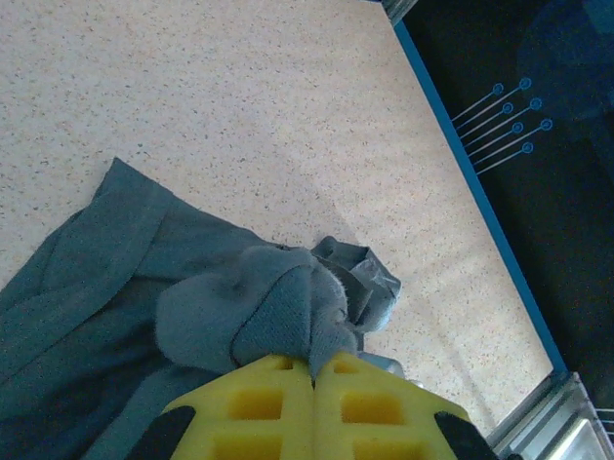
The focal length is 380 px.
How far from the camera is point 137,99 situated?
393mm

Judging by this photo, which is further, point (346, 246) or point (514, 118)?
point (514, 118)

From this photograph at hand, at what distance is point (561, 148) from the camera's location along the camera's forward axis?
1.859 ft

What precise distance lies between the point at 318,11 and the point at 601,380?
735mm

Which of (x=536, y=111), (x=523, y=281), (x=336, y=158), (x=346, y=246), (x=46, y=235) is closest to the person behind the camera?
(x=46, y=235)

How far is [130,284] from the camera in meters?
0.317

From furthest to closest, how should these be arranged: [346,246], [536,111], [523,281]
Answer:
1. [523,281]
2. [536,111]
3. [346,246]

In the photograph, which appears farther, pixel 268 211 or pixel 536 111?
pixel 536 111

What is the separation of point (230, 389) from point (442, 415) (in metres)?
0.037

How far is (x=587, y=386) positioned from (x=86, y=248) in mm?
741

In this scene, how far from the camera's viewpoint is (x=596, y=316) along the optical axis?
577 millimetres

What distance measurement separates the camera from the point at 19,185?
315mm

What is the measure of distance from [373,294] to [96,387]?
261 mm

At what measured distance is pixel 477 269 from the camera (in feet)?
1.902

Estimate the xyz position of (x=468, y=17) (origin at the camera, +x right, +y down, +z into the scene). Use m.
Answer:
(0.273, -0.362, 0.637)

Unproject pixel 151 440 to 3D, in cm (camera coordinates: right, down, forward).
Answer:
(-2.3, 3.1, 5.6)

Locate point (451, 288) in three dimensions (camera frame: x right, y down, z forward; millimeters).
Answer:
(205, 84, 536)

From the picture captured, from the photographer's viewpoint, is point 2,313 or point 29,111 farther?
point 29,111

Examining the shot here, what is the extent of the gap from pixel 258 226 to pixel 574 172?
1.584 feet

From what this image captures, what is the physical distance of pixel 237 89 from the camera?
1.526 ft

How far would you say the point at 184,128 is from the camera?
41.0cm

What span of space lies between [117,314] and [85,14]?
0.320 metres

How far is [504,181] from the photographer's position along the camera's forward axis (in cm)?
64.7
